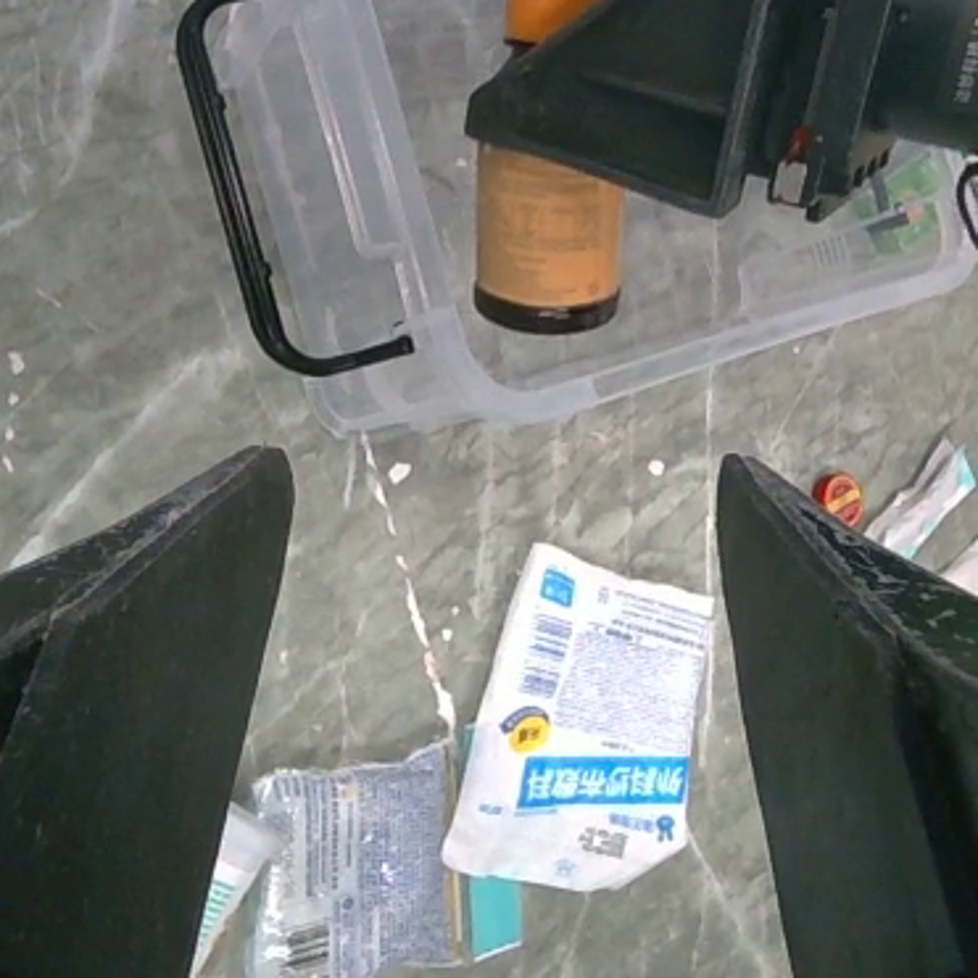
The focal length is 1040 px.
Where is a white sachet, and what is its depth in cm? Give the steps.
Position in the image: (583, 728)
Endpoints: (553, 887), (632, 580)
Apparent size = √((632 - 553)² + (887 - 580)²) = 317 px
True size ≈ 10.9 cm
Distance = focal length × true size / apparent size = 1040 × 10.9 / 317 = 35.8 cm
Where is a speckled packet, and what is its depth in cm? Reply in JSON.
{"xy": [322, 847], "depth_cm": 32.1}
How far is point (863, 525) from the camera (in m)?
0.477
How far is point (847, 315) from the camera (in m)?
0.321
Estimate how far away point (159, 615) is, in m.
0.106
